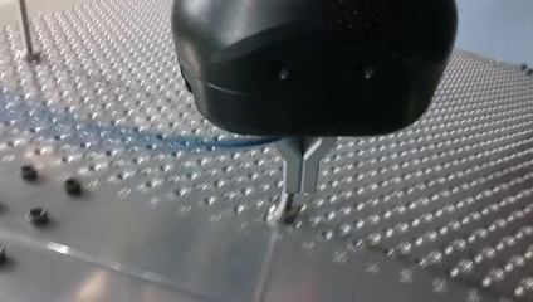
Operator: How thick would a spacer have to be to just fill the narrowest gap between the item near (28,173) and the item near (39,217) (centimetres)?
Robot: 3
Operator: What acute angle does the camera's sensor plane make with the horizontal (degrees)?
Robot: 58
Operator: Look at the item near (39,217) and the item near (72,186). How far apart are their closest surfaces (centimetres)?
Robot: 2
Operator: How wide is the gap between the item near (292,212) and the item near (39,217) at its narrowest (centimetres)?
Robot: 14
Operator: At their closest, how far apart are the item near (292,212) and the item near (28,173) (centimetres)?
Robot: 16
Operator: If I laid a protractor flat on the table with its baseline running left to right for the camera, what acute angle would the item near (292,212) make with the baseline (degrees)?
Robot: 65
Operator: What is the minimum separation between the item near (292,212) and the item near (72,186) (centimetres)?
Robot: 13
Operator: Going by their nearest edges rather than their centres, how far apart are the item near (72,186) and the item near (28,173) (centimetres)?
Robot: 2
